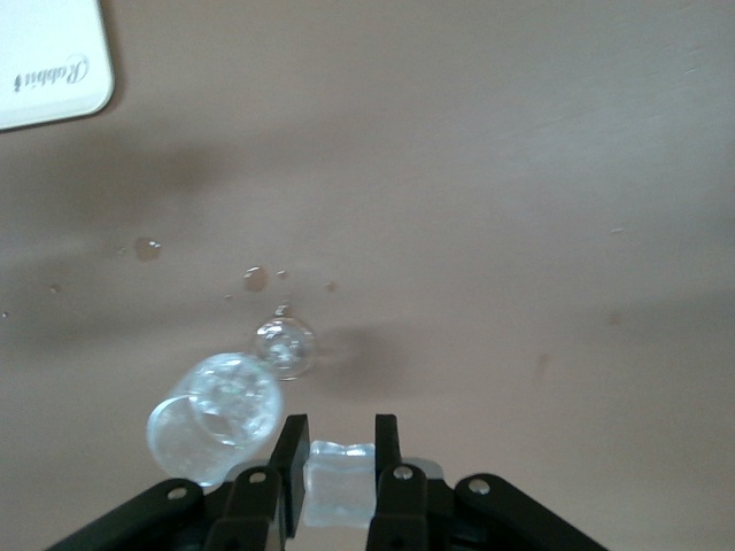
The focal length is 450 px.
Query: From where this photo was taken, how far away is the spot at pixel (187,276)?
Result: 473 mm.
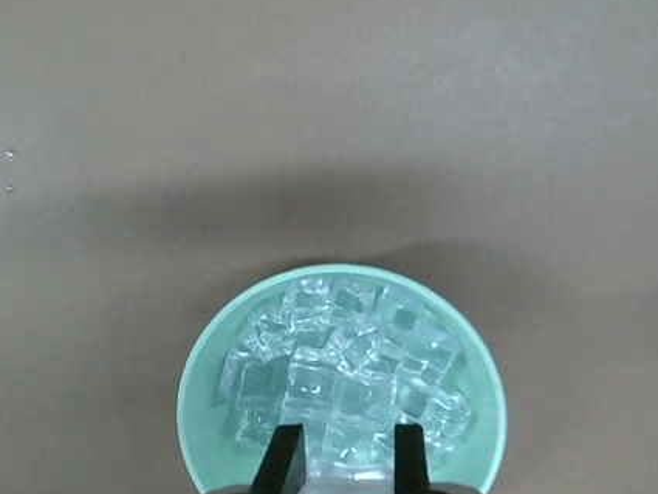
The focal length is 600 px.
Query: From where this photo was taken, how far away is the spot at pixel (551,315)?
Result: 280 mm.
